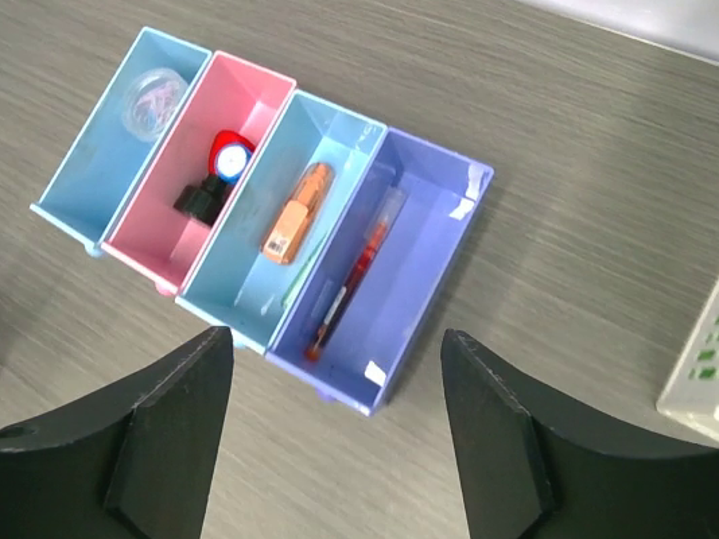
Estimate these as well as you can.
Range to pixel <559, 372>? Measure in millimeters. A rough figure will do. Leave out the unit. Answer: 359
Find the distance between pixel <409, 161> and the camera. Measure in millimeters. A rough figure will do. Leave out the unit. Answer: 374
Is pixel <683, 108> less than 570 mm out from the lens? Yes or no? Answer: yes
Q: distance between pixel <187, 435> and pixel <695, 431>? Measure in millimeters. A rough figure will do. Leave out the unit. Answer: 343
